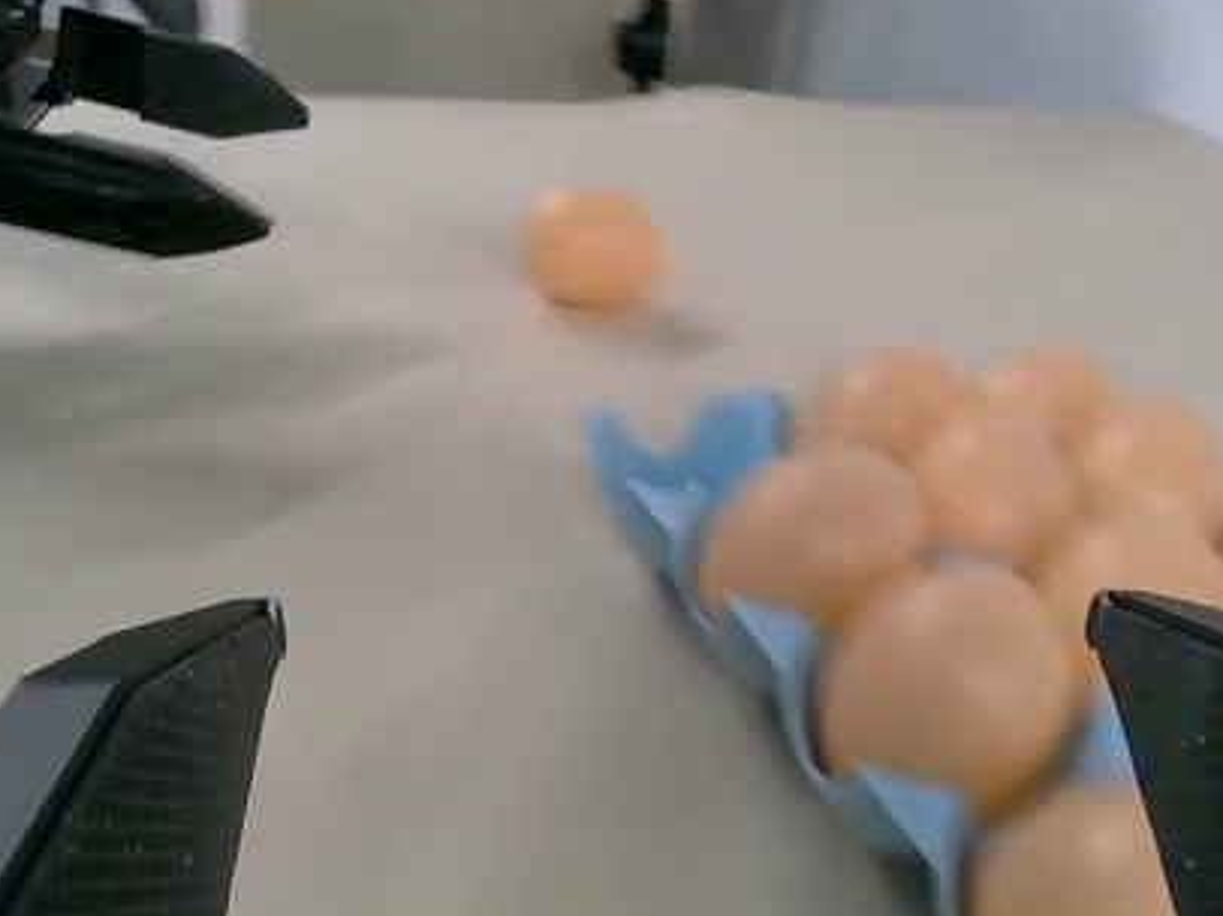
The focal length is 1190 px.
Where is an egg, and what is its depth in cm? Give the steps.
Position in the image: (947, 676)
Opposite edges: (833, 648), (1074, 716)
Apparent size = √((1074 − 833)² + (716 − 648)²) = 250 px
Physical size ≈ 4.1 cm
Distance from the camera = focal length × physical size / apparent size = 1190 × 4.1 / 250 = 19.5 cm
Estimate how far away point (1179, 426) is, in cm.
27.5
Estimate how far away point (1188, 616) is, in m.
0.091
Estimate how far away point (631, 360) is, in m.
0.394
